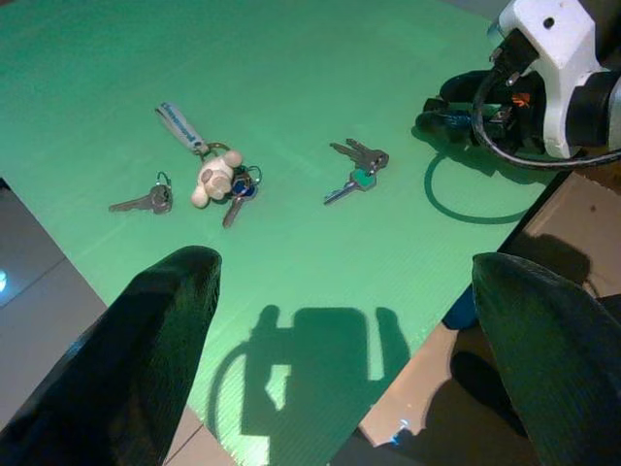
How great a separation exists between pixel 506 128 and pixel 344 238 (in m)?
0.141

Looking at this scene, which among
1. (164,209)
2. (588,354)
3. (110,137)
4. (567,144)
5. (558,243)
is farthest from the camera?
(558,243)

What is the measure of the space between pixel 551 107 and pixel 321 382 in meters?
0.234

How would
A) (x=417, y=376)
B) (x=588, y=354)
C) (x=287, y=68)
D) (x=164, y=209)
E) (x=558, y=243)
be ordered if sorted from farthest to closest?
(x=558, y=243) > (x=417, y=376) > (x=287, y=68) > (x=164, y=209) > (x=588, y=354)

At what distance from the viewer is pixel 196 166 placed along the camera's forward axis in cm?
34.4

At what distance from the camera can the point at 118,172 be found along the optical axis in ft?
1.124

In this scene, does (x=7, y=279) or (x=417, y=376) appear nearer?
(x=417, y=376)

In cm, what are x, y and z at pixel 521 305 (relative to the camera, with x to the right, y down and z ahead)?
(4.2, 1.4, 8.0)

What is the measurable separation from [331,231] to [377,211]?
0.043 meters

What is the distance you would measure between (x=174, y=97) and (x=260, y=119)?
0.308 ft

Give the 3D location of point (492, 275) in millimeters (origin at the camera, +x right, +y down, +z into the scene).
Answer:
(42, 9, 92)

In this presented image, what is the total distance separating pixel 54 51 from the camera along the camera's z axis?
1.397 ft

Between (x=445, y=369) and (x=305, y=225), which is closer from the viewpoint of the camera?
(x=305, y=225)

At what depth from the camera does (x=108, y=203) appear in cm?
32.7

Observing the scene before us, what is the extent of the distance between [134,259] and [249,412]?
14.5 centimetres

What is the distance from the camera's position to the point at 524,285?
80 mm

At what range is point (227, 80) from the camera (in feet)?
1.302

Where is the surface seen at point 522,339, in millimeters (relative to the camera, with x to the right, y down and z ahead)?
(42, 21, 80)

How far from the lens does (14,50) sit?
16.79 inches

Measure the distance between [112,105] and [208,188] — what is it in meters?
0.167

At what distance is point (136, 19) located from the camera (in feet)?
1.482

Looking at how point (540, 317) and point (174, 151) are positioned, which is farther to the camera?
point (174, 151)

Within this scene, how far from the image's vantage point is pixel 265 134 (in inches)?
14.22
